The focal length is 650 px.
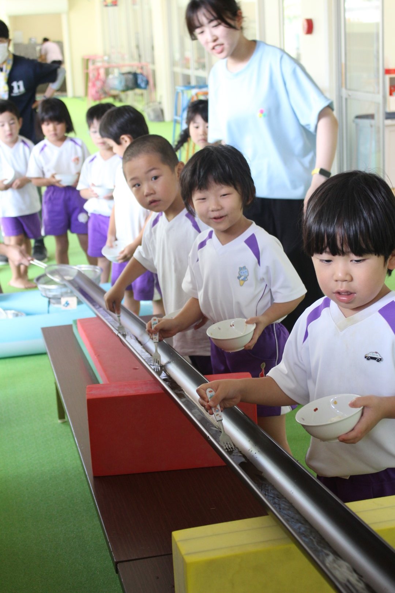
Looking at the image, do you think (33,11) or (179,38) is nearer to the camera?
(179,38)

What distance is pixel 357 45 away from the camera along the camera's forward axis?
5355 mm

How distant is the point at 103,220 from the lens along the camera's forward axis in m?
3.93

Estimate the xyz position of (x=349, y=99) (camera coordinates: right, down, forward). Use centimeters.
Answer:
(131, -171, 562)

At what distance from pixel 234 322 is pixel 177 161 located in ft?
2.90

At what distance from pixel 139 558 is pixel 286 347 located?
504 mm

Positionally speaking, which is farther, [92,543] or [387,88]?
[387,88]

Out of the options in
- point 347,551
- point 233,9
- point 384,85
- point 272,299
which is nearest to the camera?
point 347,551

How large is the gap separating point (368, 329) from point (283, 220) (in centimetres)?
154

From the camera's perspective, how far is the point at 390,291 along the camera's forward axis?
1236mm

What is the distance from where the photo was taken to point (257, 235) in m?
1.85

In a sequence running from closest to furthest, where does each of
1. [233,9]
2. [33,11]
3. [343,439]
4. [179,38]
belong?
[343,439], [233,9], [179,38], [33,11]

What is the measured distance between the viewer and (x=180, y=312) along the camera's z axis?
196 cm

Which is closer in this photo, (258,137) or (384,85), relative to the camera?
(258,137)

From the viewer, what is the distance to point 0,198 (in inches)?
182

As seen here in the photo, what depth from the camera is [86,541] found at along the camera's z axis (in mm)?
1921

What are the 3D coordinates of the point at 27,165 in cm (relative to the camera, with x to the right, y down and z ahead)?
(-122, -94, 466)

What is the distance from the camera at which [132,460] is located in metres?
1.43

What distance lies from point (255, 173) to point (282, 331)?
94 cm

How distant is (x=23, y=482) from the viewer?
89.7 inches

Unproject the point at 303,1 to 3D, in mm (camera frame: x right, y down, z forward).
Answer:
(936, -2615, 5762)

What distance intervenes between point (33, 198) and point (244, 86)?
251 centimetres

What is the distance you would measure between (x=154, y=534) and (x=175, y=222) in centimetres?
126
